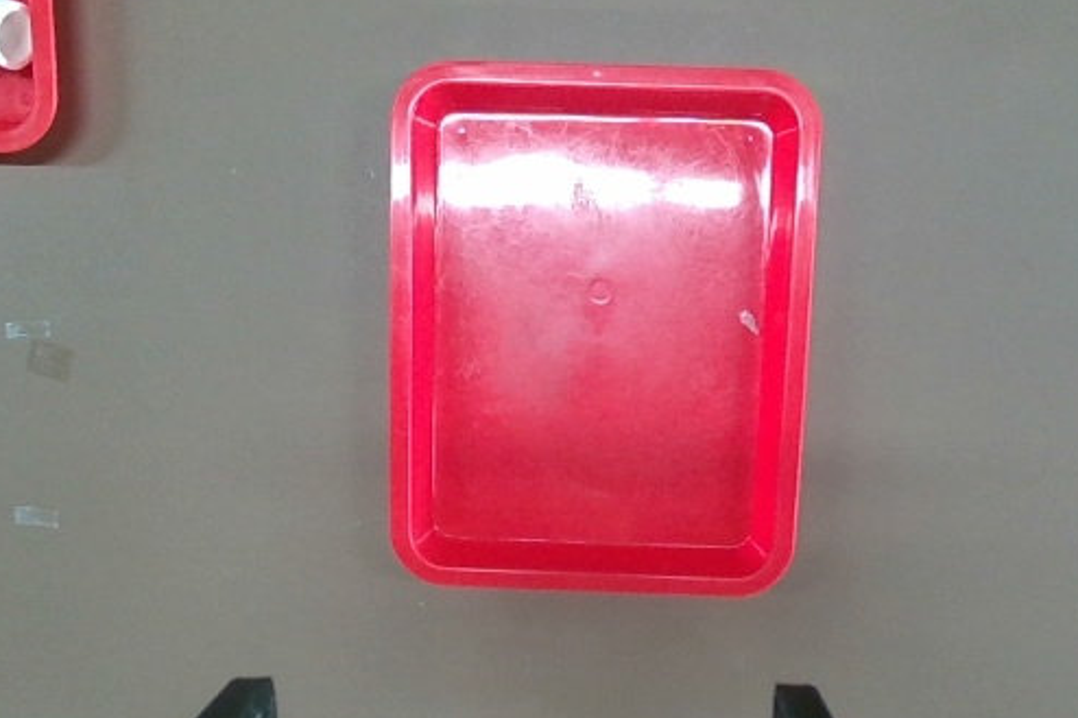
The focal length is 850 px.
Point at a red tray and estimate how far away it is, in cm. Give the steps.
Position in the image: (607, 223)
Edge pixels: (591, 588), (607, 69)
Size in pixels = √((607 − 591)² + (588 − 69)²) = 519 px
Real size ≈ 32.8 cm
Depth = focal length × real size ÷ size in pixels = 850 × 32.8 ÷ 519 = 53.7 cm
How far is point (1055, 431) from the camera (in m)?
0.562
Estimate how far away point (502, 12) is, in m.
0.537
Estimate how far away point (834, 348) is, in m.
0.558
